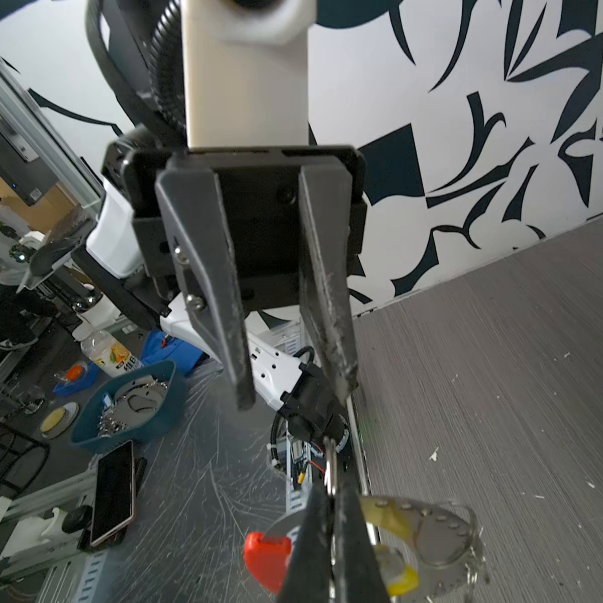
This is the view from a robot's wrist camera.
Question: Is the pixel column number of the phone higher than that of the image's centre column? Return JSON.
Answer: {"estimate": "no"}

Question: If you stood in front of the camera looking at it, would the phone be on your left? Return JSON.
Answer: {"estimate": "no"}

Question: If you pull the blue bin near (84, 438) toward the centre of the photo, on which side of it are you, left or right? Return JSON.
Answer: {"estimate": "right"}

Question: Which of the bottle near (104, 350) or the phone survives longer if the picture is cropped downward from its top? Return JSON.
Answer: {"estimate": "the phone"}

